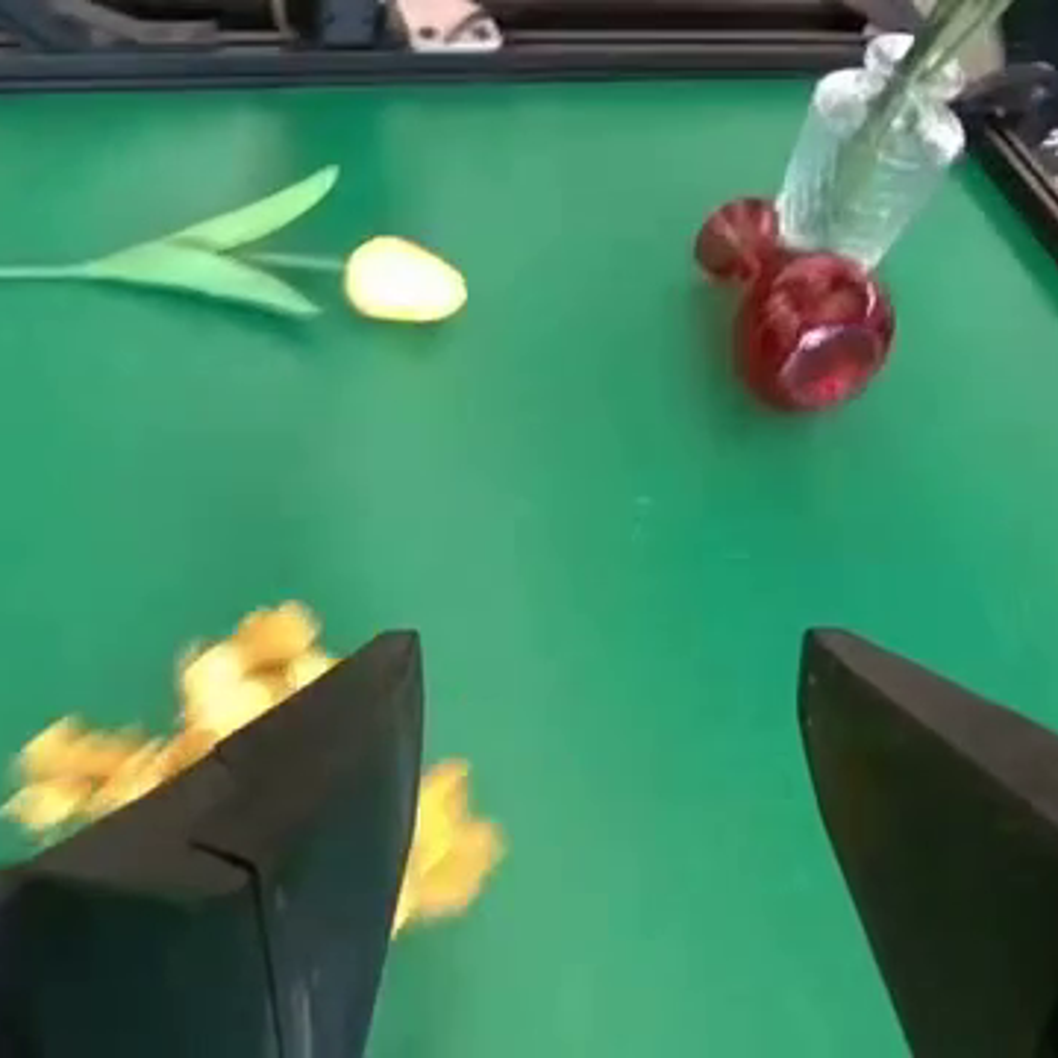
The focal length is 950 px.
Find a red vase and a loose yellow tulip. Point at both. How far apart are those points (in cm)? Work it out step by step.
Red vase: pixel (809, 327), depth ~ 40.2 cm
Loose yellow tulip: pixel (404, 280), depth ~ 41.5 cm
Difference across the image ~ 17.5 cm
Depth difference = 41.5 - 40.2 = 1.3 cm
Straight-line distance = sqrt(difference across the image**2 + depth difference**2) = sqrt(17.5**2 + 1.3**2) = 17.5 cm
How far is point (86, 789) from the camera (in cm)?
24.6
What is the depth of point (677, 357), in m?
0.45
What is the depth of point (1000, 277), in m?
0.53
